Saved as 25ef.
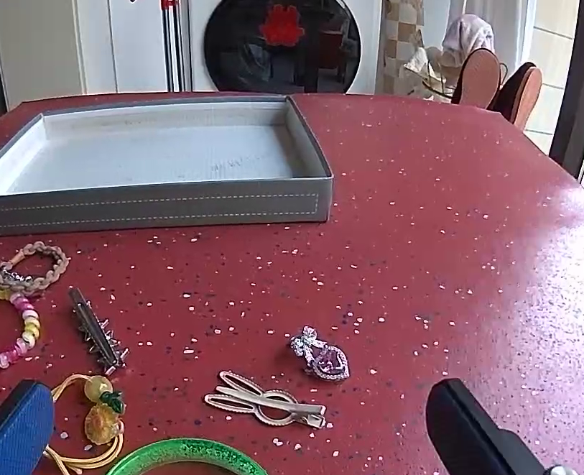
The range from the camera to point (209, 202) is 307 mm.
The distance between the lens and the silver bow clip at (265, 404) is 194 mm.
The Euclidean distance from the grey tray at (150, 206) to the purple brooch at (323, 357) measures 166 mm.
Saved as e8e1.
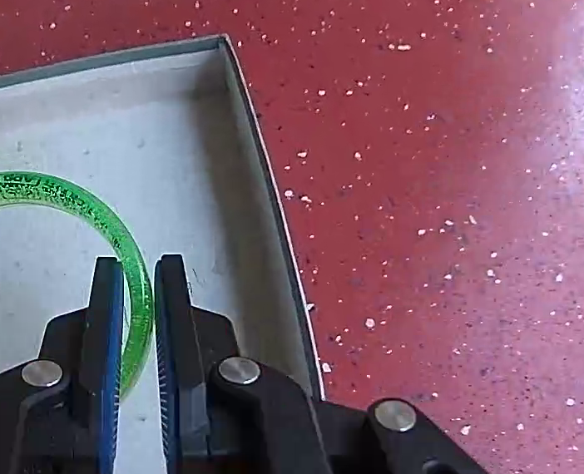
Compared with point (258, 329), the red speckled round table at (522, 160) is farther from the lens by 47 mm.
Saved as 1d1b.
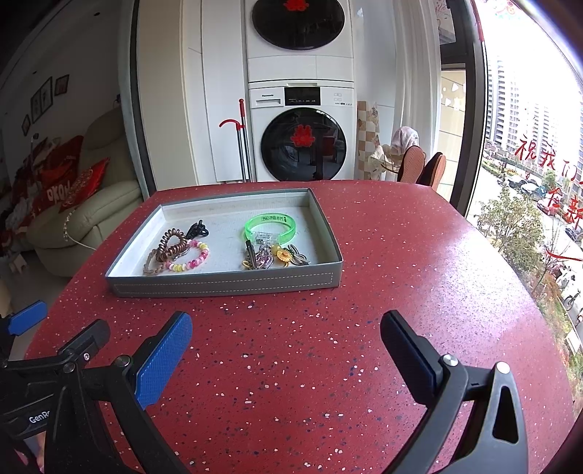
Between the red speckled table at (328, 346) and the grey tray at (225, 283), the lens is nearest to the red speckled table.
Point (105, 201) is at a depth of 796 mm.
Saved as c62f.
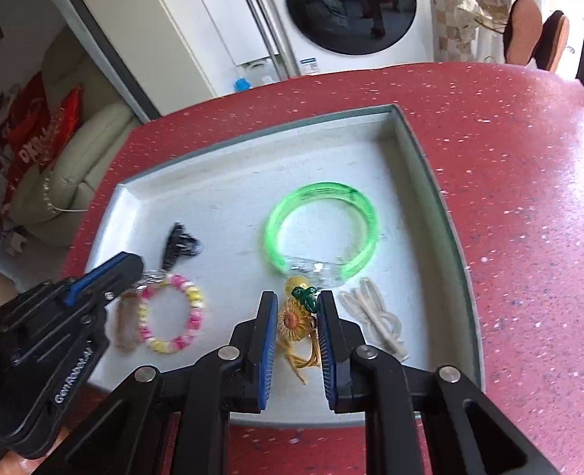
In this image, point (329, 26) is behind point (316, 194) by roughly 634 mm.
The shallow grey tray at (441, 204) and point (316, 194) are 91 mm apart.
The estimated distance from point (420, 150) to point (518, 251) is 100 mm.
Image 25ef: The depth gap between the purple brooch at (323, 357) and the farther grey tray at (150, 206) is 87 mm.
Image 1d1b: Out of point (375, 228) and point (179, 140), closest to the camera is point (375, 228).
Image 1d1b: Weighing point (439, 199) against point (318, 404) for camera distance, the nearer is point (318, 404).
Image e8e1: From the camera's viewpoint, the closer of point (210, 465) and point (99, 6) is point (210, 465).
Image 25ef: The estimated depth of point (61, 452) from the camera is 162 mm.
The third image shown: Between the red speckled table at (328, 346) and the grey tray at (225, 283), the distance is 120 mm.
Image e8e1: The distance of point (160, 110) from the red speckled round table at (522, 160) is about 183 mm.
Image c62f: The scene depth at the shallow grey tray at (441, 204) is 138 mm.
